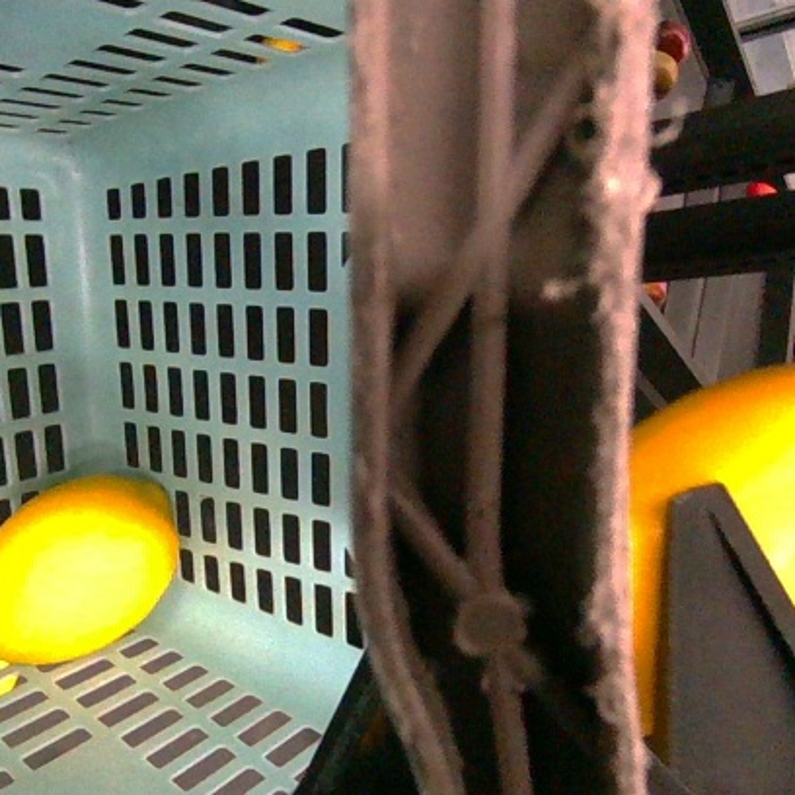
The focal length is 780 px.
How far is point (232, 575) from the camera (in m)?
0.32
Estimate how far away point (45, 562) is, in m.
0.29
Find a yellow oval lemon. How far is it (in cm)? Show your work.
Location: (69, 569)
Endpoints: (74, 480), (74, 659)
Size in the image = 659 − 480 = 179 px
True size ≈ 7.1 cm
Distance = focal length × true size ÷ size in the image = 780 × 7.1 ÷ 179 = 30.9 cm
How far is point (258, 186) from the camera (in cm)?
26.1
